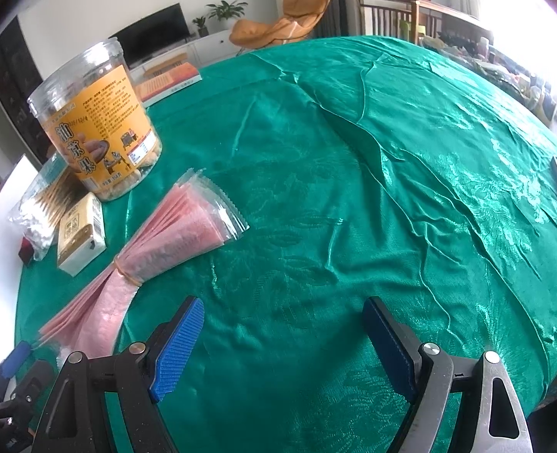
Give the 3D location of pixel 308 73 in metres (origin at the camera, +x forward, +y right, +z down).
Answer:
(0.325, 0.049, -0.246)

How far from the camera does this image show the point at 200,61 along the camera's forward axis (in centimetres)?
216.9

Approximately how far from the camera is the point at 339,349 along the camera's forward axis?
11.0 centimetres

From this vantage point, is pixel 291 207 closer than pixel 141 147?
Yes

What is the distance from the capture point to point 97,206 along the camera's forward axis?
205mm

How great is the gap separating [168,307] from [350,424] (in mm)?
131

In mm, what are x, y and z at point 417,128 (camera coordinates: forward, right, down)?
(206, 146, -105)

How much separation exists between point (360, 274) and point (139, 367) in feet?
0.395

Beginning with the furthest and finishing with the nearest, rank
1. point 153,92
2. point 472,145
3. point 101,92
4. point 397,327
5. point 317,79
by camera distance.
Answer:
point 153,92 > point 317,79 > point 472,145 > point 101,92 > point 397,327

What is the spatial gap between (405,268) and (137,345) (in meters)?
0.143

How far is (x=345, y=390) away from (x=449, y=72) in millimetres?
550

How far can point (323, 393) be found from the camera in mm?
98

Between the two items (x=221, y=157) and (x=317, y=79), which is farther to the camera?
(x=317, y=79)

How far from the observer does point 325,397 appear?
9.7cm

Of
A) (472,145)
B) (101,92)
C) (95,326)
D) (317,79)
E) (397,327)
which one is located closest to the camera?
(397,327)

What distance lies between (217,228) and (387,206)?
116 millimetres

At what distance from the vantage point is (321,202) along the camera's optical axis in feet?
0.552

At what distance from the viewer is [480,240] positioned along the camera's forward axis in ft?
0.410

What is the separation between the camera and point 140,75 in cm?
198.7

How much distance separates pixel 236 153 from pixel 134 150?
0.111 metres

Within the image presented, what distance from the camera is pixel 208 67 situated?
468 mm

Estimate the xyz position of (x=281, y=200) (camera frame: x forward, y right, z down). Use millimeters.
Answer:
(174, 3, -19)

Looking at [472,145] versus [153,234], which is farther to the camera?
[472,145]
